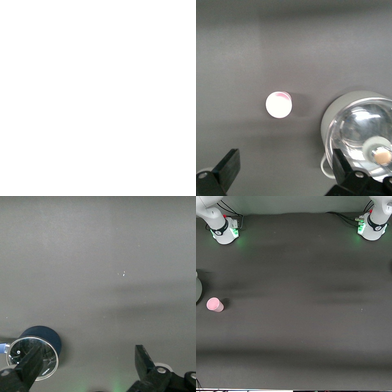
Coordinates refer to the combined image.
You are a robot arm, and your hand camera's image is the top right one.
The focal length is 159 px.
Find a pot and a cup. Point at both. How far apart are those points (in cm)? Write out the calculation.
Pot: at (333, 118), depth ≈ 40.8 cm
Cup: at (279, 104), depth ≈ 46.3 cm
Gap in the image plane ≈ 14.9 cm
Depth gap = 46.3 − 40.8 = 5.5 cm
Straight-line distance = √(gap in the image plane² + depth gap²) = √(14.9² + 5.5²) = 15.9 cm
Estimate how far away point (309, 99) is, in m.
0.531
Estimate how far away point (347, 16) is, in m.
0.481
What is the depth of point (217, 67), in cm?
54.2
